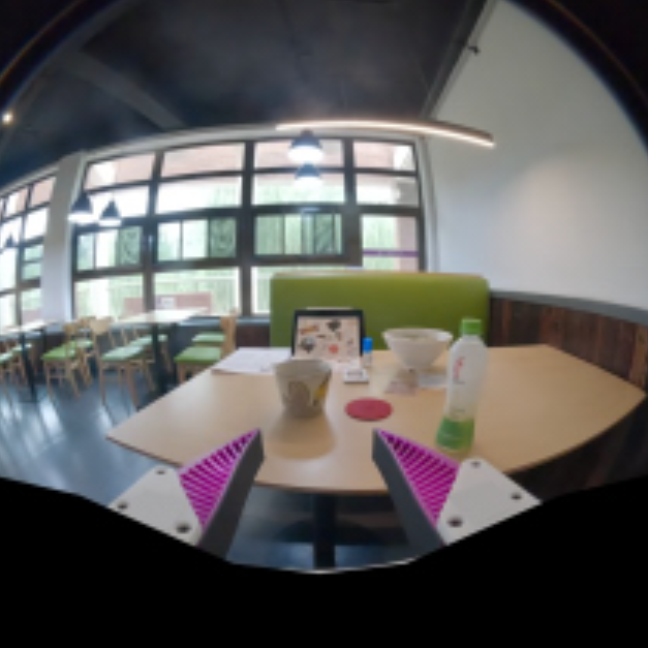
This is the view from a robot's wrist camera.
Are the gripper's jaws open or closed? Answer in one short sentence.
The gripper is open, with a wide gap between its two jaws.
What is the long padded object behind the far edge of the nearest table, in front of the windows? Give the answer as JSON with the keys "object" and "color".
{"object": "bench seat back", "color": "green"}
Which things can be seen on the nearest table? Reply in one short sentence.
The table holds a patterned cup, a white bowl, a bottle with a green cap, a red disc, a dark-framed stand or case covered in pictures, a small blue-topped item and some papers.
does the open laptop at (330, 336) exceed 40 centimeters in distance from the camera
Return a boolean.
True
